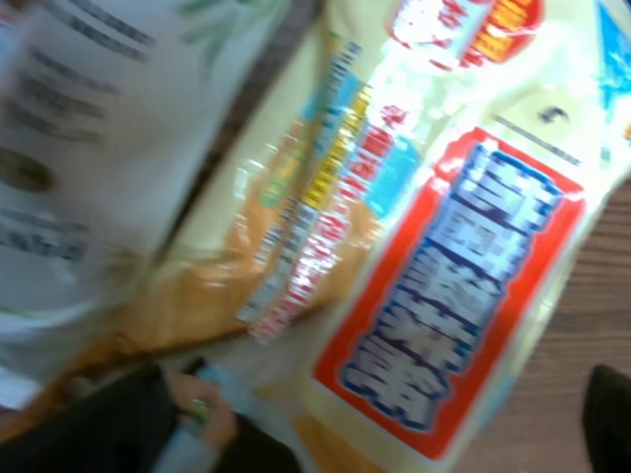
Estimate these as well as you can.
How much do I need to move up or down, in my own frame, to center the gripper on the pale printed pack at pixel <54, 158>? I need it in centimeters. Answer: up by 4.9
lateral delta fingertips to the pale printed pack at pixel <54, 158>
I need it in centimeters. Answer: left by 6.4
how far till the fingertips are even with the pale printed pack at pixel <54, 158>
I need it in centimeters. Just the number. Answer: 1.4
